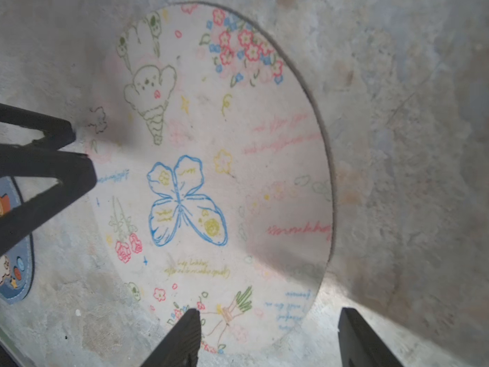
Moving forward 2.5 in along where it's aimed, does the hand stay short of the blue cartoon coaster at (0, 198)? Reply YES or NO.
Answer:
YES
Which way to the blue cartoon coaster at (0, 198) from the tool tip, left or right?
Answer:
Left
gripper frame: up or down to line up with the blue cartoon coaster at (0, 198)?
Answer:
Down
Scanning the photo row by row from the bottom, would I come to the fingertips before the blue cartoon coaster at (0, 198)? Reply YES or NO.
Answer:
YES
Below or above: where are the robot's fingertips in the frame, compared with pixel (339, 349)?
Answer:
Above
